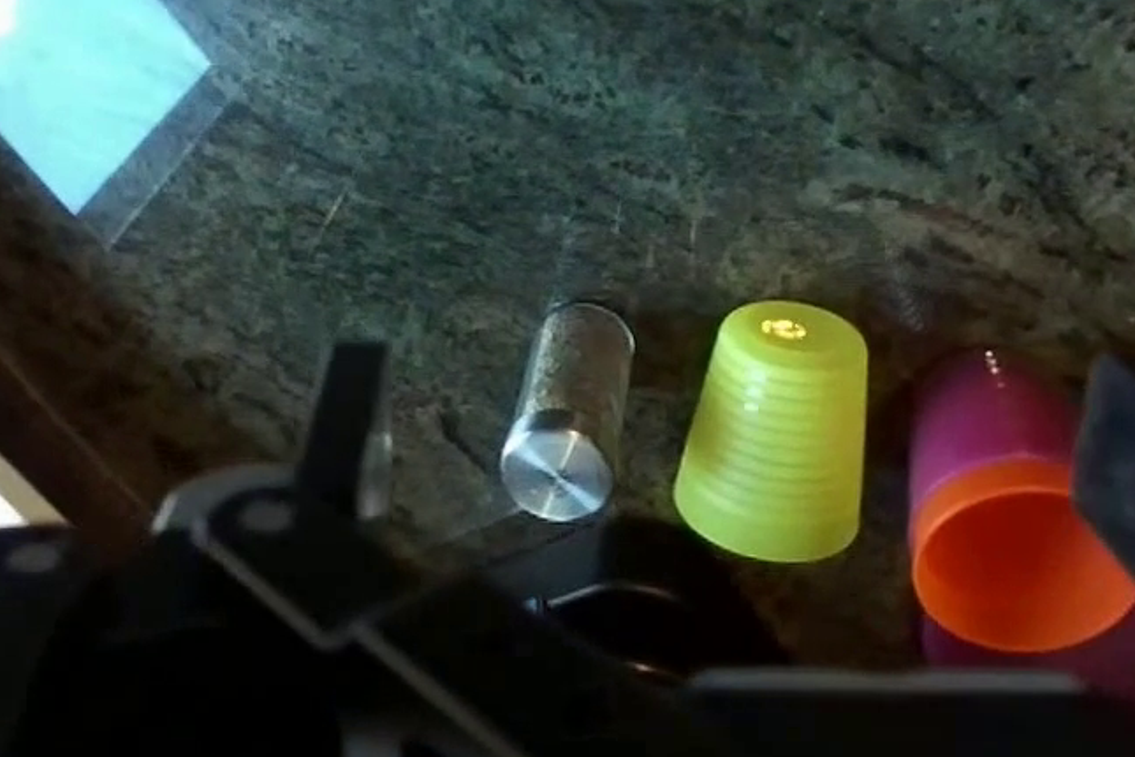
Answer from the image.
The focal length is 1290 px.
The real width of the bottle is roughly four centimetres.
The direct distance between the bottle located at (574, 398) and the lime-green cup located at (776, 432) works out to eight centimetres.
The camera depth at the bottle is fifty centimetres.
